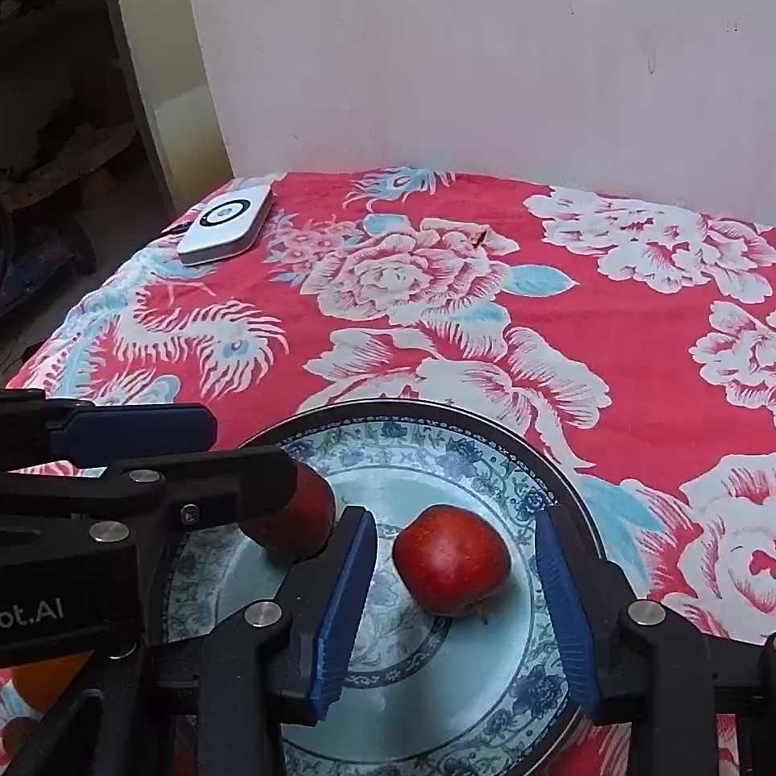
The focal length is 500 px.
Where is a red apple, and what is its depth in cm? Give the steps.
Position in the image: (450, 557)
Edge pixels: (418, 514), (480, 600)
Apparent size = sqrt((480 - 418)^2 + (600 - 514)^2) = 106 px
Actual size ≈ 2.9 cm
Distance from the camera = focal length * actual size / apparent size = 500 * 2.9 / 106 = 13.7 cm
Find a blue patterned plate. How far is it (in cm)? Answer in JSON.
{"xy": [450, 711], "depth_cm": 11.9}
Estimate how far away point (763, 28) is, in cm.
20.6
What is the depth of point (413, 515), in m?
0.166
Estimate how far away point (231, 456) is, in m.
0.115
